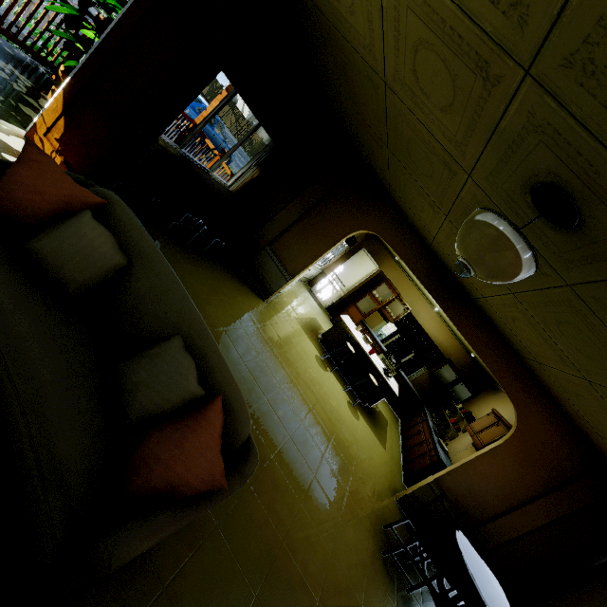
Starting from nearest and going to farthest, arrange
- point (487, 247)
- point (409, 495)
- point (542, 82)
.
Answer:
1. point (542, 82)
2. point (487, 247)
3. point (409, 495)

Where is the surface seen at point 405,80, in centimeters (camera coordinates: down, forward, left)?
(-155, 210, -71)

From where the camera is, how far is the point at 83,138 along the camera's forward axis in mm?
2852

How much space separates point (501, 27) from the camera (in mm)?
1214

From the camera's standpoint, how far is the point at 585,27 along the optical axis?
37.9 inches

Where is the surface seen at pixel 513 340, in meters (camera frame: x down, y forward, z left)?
(0.50, 4.07, -2.82)

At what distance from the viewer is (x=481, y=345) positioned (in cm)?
465

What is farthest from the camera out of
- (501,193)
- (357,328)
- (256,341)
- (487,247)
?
(357,328)

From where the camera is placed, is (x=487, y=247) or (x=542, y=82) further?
(x=487, y=247)

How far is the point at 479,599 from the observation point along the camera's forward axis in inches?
116

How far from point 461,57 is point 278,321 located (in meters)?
4.62

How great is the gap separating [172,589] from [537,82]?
2.96 meters

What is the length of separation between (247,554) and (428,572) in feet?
12.0

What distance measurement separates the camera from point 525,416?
447cm

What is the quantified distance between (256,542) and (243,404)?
138 centimetres

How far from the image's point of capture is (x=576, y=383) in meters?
3.10

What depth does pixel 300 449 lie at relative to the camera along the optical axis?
11.6 feet

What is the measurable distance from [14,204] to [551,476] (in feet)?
21.3

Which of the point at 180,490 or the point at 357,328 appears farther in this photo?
the point at 357,328

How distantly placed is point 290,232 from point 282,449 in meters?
3.69

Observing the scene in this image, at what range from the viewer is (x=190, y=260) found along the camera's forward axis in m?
4.24

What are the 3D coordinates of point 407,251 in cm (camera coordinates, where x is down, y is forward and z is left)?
(-85, 499, -171)

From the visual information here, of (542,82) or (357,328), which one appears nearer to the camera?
(542,82)
